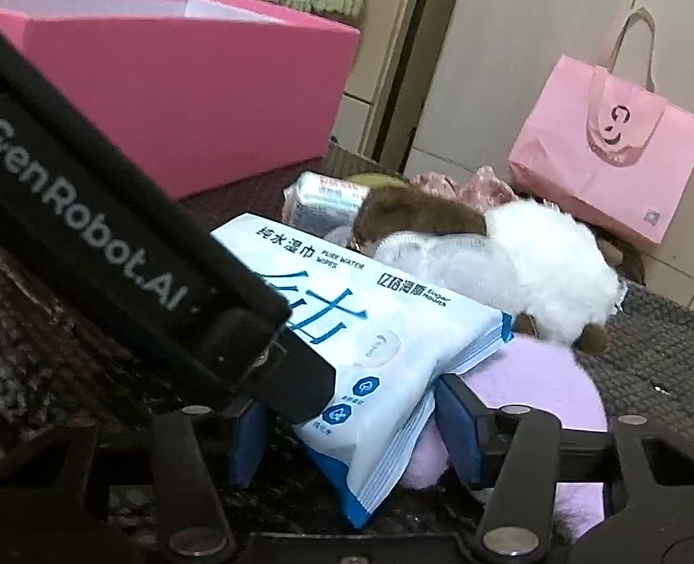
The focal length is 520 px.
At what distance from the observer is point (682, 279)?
0.942 m

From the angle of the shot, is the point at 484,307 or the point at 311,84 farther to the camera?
the point at 311,84

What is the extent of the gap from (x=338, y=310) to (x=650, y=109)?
904mm

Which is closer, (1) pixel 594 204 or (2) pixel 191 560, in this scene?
(2) pixel 191 560

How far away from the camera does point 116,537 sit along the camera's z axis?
0.181 feet

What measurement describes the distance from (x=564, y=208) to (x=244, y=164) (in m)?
0.739

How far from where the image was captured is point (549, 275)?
229 millimetres

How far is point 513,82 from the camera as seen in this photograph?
38.79 inches

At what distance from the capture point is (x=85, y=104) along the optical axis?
210 mm

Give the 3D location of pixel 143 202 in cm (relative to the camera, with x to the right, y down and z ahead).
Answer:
(-2.7, -1.0, 6.5)

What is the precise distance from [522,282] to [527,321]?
0.059 ft

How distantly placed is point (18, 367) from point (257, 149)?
0.756ft

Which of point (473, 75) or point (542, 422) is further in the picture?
point (473, 75)

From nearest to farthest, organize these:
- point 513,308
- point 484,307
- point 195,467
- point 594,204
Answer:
point 195,467, point 484,307, point 513,308, point 594,204

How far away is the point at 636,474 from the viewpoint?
0.223 ft

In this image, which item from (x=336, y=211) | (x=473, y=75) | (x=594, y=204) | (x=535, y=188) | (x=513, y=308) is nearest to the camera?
(x=513, y=308)

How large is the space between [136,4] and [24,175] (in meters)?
0.452

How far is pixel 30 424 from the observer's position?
14.5cm

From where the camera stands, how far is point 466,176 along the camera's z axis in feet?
3.630

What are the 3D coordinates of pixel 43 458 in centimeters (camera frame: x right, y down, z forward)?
(-5.0, 2.9, 7.4)

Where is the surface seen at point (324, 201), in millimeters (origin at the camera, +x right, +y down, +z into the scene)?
(-11, -40, 266)

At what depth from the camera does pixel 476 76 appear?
3.347ft

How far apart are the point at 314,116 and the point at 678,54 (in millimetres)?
831
